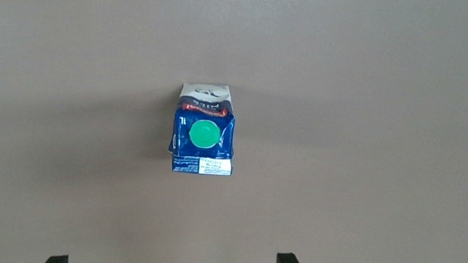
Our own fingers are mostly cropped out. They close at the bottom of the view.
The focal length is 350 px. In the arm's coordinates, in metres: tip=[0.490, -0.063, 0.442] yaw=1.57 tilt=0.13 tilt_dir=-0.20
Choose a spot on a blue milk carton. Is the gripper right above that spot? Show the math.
Blue milk carton: pixel (200, 144)
Where the gripper would land: (189, 132)
Gap right in the image ~ 0.013 m
Gap up in the image ~ -0.013 m
Image right, in the arm's axes = (cos(yaw), sin(yaw)) = (cos(1.57), sin(1.57)) = (0.001, 1.000)
Image up, in the arm's axes = (-sin(yaw), cos(yaw)) = (-1.000, 0.001)
Move = gap right * image right + gap up * image up = 0.013 * (0.001, 1.000) + (-0.013) * (-1.000, 0.001) = (0.013, 0.013) m
New position = tip + move = (0.490, -0.063) + (0.013, 0.013) = (0.503, -0.050) m
Distance to move = sqrt(0.013**2 + 0.013**2) = 0.018 m
Lined up (within 0.02 m)? 0.018 < 0.02, so yes
